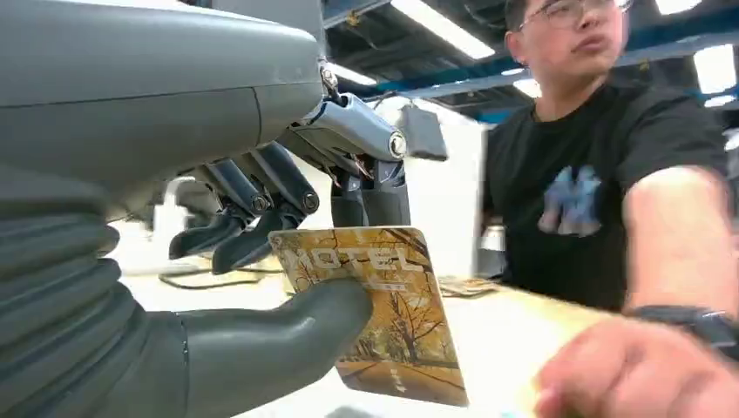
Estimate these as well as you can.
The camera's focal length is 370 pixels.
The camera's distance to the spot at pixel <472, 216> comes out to 58.9 cm.
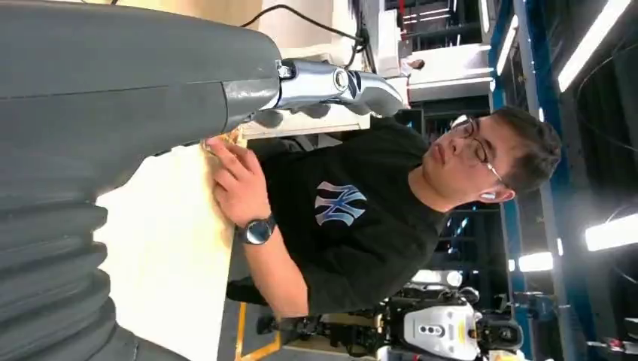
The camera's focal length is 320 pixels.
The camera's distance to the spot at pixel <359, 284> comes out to 63.1 cm.
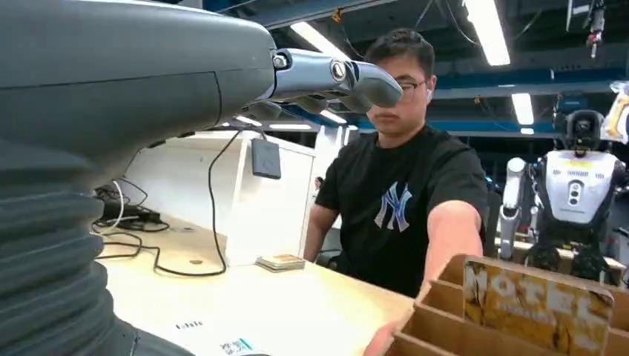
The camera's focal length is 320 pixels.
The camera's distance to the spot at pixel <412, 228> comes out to 74.7 cm.
